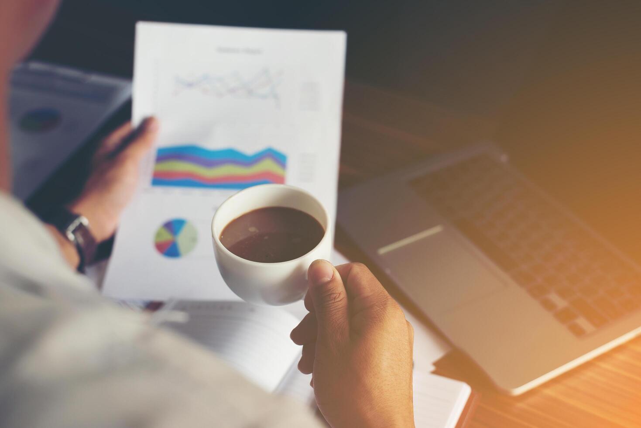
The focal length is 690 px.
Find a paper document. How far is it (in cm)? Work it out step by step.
Position in the image: (222, 143)
Edges: (126, 298), (292, 30)
Apparent size = sqrt((292 - 126)**2 + (298 - 30)**2) = 315 px
Physical size ~ 30.4 cm
Depth = focal length * physical size / apparent size = 690 * 30.4 / 315 = 66.6 cm
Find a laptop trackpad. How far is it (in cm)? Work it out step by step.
Position in the image: (439, 270)
Edges: (377, 251), (505, 286)
Apparent size = sqrt((505 - 377)**2 + (286 - 251)**2) = 133 px
Physical size ~ 11.6 cm
Depth = focal length * physical size / apparent size = 690 * 11.6 / 133 = 60.2 cm
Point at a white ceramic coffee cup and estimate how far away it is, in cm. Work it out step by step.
Position in the image: (268, 274)
Edges: (262, 303), (277, 184)
Apparent size = sqrt((277 - 262)**2 + (303 - 184)**2) = 120 px
Physical size ~ 8.3 cm
Depth = focal length * physical size / apparent size = 690 * 8.3 / 120 = 47.7 cm
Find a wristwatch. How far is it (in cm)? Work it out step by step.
Position in the image: (74, 233)
Edges: (56, 207), (93, 259)
Apparent size = sqrt((93 - 56)**2 + (259 - 207)**2) = 64 px
Physical size ~ 5.8 cm
Depth = focal length * physical size / apparent size = 690 * 5.8 / 64 = 62.5 cm
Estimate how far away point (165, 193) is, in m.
0.656
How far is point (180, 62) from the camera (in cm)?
67.2
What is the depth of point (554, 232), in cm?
62.5
